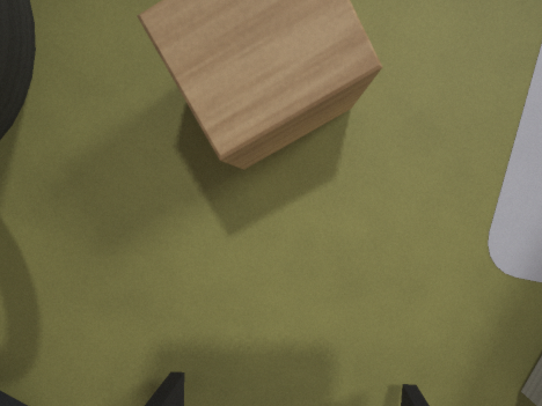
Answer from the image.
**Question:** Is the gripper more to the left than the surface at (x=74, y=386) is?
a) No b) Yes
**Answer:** a

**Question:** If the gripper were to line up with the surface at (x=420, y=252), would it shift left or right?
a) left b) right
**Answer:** b

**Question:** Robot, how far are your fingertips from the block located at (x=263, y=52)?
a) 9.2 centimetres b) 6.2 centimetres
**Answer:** a

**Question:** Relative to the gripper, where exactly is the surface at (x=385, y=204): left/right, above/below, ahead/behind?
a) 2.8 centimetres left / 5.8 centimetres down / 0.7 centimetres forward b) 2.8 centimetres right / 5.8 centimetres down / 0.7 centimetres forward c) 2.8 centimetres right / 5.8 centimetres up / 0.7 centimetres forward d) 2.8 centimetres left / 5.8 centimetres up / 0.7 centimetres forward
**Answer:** c

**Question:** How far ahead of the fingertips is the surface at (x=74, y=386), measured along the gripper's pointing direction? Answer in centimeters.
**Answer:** 0.7 centimetres

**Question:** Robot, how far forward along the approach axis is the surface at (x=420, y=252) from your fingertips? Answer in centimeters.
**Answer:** 0.8 centimetres

